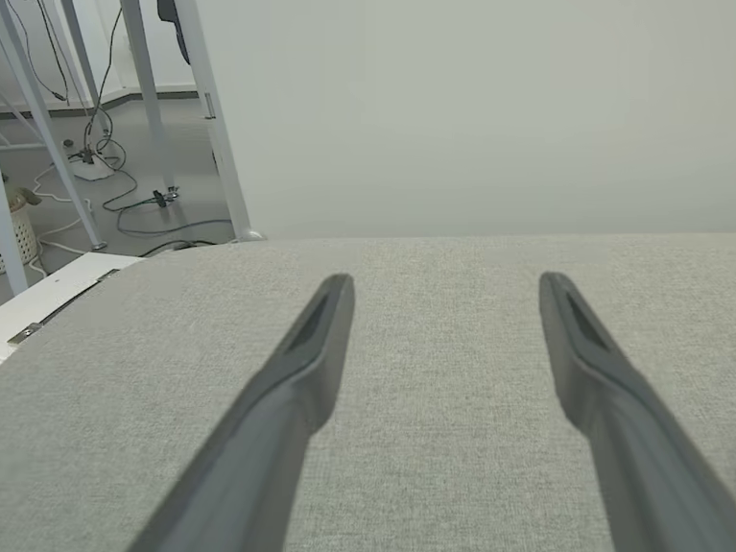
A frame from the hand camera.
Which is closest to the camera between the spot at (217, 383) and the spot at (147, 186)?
spot at (217, 383)

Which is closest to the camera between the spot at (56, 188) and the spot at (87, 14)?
spot at (56, 188)

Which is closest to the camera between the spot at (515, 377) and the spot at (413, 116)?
spot at (515, 377)

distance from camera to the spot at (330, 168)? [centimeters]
68.7

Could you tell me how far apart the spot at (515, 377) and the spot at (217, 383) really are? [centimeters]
18.5

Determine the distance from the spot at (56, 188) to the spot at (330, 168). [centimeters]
154.2

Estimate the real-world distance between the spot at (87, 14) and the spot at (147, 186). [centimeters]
155.5

